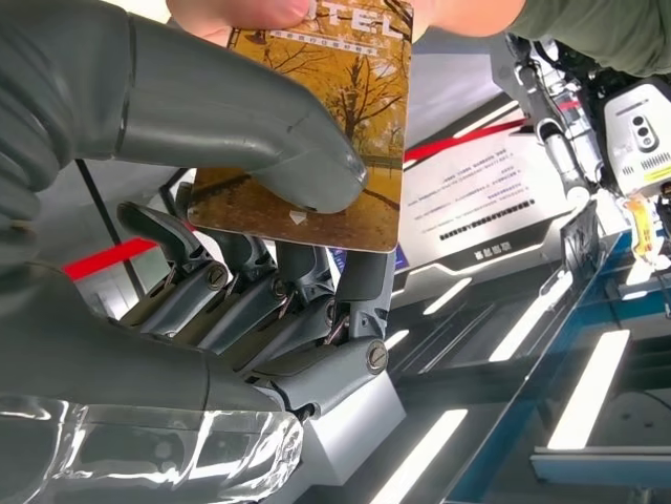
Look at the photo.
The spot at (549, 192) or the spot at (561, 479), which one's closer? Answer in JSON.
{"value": "spot at (561, 479)"}
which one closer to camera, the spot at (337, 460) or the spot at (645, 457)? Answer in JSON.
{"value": "spot at (645, 457)"}
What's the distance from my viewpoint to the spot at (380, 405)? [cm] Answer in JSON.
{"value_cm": 379}
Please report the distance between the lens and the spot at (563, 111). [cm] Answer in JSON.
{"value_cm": 174}
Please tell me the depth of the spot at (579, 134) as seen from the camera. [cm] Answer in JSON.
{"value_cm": 173}
